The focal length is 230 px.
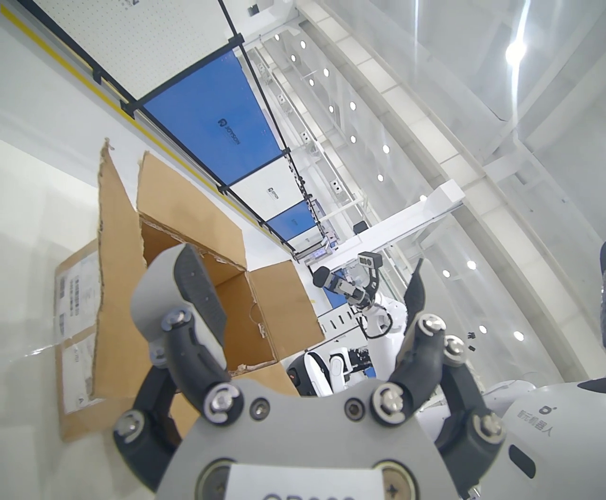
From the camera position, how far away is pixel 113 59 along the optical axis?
1.528 m

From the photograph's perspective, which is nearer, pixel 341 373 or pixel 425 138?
pixel 341 373

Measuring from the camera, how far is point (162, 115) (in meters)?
2.029

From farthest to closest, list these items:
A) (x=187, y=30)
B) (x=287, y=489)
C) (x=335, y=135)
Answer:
(x=335, y=135) → (x=187, y=30) → (x=287, y=489)

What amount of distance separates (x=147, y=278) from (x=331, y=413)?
3.10 inches

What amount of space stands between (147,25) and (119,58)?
32.8cm

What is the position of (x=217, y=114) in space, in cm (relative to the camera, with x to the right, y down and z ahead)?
(-92.8, -137.2, 223.5)

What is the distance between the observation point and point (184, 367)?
68mm

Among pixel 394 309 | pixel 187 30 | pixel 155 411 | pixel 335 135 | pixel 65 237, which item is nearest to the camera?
pixel 155 411

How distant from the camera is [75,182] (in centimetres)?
40.7

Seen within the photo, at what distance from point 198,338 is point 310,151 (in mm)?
7263

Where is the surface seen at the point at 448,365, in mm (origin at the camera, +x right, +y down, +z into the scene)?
(49, 41, 78)

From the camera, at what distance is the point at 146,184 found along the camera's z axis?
330mm

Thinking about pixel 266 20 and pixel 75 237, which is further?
pixel 266 20

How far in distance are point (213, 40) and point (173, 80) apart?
0.473 meters

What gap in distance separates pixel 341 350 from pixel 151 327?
8.259 feet

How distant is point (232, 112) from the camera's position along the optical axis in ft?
7.500

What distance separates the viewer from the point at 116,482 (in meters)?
0.247

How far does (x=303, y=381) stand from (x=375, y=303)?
74.16 inches

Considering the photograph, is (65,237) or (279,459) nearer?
(279,459)

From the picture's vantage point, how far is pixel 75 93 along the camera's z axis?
1.354 metres

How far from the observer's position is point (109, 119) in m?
1.588

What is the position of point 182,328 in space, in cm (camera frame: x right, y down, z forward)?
(-4.3, 2.7, 7.5)
